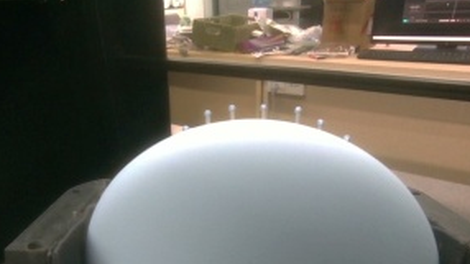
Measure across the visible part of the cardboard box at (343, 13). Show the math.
True size: about 19.9 cm
Edge pixels: (325, 12), (371, 16)
Size in the image = sqrt((371 - 325)^2 + (16 - 12)^2) = 46 px
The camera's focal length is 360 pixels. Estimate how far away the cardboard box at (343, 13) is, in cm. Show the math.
Distance = focal length * true size / size in the image = 360 * 19.9 / 46 = 155.7 cm
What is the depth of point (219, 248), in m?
0.070
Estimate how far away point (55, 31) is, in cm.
123.1
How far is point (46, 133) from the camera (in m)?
1.293
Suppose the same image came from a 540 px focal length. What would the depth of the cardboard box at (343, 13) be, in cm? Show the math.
Distance = focal length * true size / size in the image = 540 * 19.9 / 46 = 233.6 cm
